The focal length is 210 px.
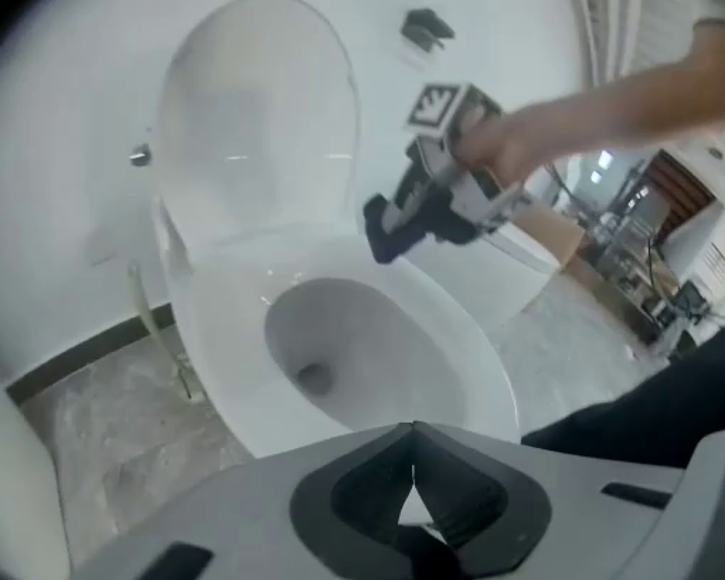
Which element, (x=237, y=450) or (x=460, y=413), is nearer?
(x=460, y=413)

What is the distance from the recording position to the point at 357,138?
0.407m

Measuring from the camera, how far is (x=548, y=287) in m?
1.680

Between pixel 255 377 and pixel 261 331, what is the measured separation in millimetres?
75

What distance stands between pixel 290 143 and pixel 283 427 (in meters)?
0.419

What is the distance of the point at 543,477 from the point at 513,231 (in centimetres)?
93.6

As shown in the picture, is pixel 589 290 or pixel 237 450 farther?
pixel 589 290

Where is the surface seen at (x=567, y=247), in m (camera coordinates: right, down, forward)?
(1.125, -0.283, 0.875)

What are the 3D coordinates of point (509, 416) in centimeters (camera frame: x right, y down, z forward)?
(17.2, 15.1, 19.1)

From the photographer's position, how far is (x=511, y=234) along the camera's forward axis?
679 millimetres

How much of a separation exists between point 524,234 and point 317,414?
41.04 inches

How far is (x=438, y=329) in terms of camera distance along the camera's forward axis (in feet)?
1.034

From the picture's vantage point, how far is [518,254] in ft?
1.996

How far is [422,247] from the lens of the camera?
0.895m

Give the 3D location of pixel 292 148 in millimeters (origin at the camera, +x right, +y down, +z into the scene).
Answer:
(-130, -250, 353)

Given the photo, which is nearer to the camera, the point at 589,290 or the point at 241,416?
the point at 241,416

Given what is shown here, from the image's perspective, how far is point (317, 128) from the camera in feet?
1.177

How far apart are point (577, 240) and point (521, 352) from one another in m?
0.720

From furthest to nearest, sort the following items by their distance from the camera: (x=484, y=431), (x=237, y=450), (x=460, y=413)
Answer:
1. (x=237, y=450)
2. (x=460, y=413)
3. (x=484, y=431)

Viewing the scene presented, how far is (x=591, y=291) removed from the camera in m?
2.106

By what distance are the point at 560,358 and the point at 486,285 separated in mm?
810

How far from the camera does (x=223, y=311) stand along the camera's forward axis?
0.790 feet

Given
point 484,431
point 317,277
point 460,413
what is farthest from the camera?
point 317,277
